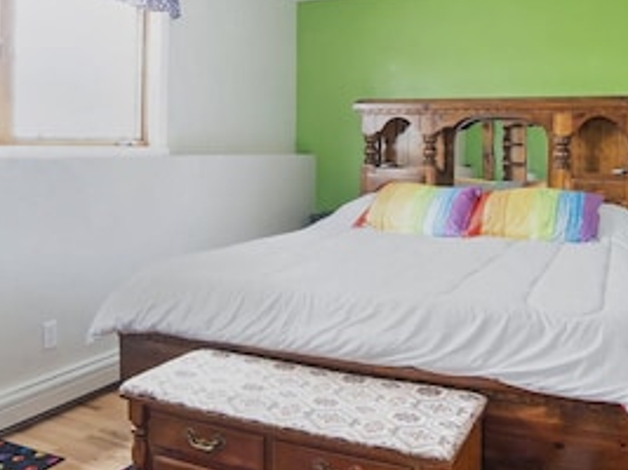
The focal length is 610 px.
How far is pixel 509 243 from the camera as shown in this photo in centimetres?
299

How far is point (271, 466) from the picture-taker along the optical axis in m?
1.79

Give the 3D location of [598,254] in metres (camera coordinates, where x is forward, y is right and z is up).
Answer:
(2.63, 1.26, -0.08)

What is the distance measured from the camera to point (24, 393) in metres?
2.87

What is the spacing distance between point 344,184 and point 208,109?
1.26 m

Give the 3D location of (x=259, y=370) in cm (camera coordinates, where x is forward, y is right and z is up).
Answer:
(206, -16, -41)

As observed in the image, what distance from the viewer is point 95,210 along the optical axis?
3.08 metres

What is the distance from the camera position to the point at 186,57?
3.63 m

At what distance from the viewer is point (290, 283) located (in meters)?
2.26

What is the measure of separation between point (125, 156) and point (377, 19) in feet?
7.04

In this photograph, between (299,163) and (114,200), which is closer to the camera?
(114,200)

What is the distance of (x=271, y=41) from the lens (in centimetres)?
440

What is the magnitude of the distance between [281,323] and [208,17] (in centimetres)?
237

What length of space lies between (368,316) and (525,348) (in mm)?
504

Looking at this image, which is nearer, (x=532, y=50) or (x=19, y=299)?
(x=19, y=299)

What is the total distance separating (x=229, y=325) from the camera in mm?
2283

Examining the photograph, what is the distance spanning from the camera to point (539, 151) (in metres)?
3.87

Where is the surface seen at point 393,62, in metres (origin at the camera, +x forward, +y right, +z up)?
(4.32, 0.59, 1.27)

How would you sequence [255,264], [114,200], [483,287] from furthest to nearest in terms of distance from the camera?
[114,200]
[255,264]
[483,287]

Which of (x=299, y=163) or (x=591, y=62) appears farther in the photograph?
(x=299, y=163)

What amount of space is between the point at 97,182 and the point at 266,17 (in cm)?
194

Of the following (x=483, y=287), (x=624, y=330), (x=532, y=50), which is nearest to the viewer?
(x=624, y=330)

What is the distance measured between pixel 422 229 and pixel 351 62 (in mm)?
1742
